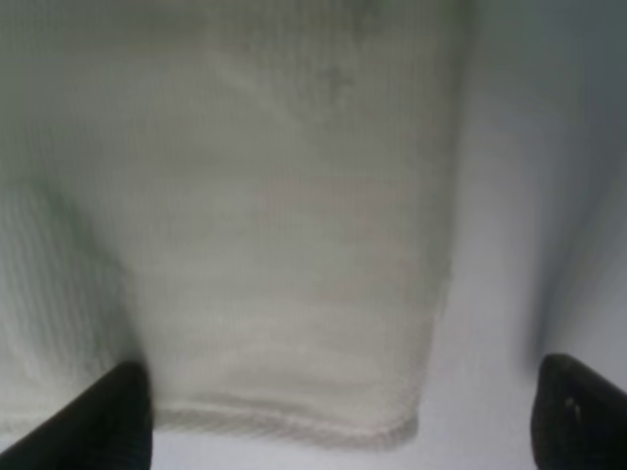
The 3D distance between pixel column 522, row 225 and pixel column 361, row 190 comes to 29 mm.
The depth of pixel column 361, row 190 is 101 mm.
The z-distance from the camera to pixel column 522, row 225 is 103 mm.
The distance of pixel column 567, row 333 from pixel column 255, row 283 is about 58 mm.
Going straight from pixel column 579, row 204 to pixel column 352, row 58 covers 46 mm.
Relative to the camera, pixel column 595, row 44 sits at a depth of 92 mm.
